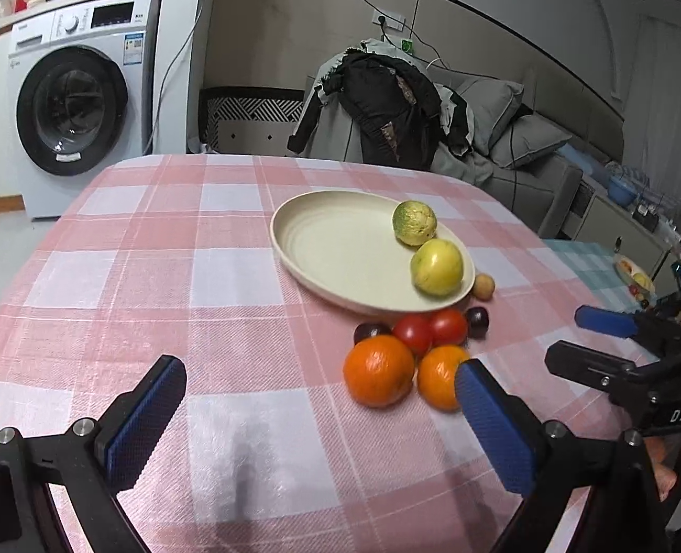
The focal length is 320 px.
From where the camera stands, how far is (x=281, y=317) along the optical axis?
9.22 inches

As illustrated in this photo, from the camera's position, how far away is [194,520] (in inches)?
4.37

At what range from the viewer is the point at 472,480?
155mm

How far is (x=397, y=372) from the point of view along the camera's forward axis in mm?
174

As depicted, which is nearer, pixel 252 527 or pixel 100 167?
pixel 252 527

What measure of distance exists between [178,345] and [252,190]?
0.255 meters

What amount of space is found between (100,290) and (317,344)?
7.02 inches

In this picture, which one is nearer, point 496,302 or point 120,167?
point 496,302

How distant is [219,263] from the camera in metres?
0.267

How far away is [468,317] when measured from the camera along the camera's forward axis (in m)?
0.248

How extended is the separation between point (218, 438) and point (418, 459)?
0.114 metres

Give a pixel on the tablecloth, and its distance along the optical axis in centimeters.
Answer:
(119, 272), 22.6 centimeters

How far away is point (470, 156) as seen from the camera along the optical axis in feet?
3.646

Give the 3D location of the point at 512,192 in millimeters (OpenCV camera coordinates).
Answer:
(764, -361, 1247)

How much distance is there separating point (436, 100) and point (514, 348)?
3.277ft

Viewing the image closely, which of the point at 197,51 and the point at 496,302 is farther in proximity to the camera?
the point at 197,51

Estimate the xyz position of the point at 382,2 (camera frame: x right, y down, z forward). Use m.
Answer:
(0.246, -1.404, 1.208)

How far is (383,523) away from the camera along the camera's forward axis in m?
0.130
